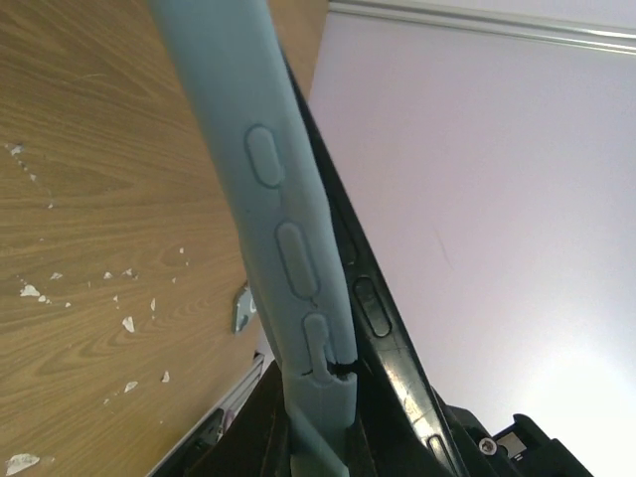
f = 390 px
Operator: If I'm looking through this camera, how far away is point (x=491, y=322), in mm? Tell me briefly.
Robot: Point (x=491, y=322) has a depth from the camera of 739mm.
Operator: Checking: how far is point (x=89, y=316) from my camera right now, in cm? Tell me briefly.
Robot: From the lens, point (x=89, y=316) is about 29.3cm away.
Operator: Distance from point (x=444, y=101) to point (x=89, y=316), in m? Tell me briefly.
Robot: In the real scene, point (x=89, y=316) and point (x=444, y=101) are separated by 0.677m, point to point.
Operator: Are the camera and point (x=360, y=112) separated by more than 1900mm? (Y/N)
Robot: N
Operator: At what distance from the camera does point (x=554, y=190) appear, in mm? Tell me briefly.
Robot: Relative to the camera, point (x=554, y=190) sits at a depth of 700mm.
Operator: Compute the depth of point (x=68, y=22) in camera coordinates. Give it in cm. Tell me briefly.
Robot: From where the picture was taken, point (x=68, y=22) is about 21.9cm away.
